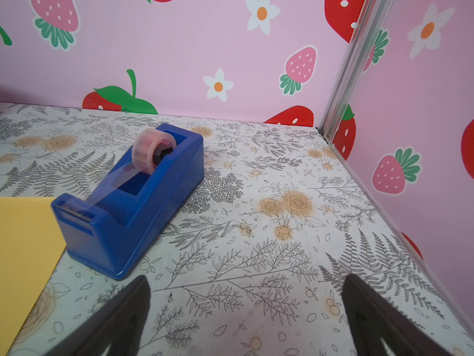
What's nearer the fingertips, the paper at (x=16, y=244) or the blue tape dispenser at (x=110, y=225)? Reply in plain English.
Measured against the paper and the blue tape dispenser, the gripper tips sit closer to the blue tape dispenser.

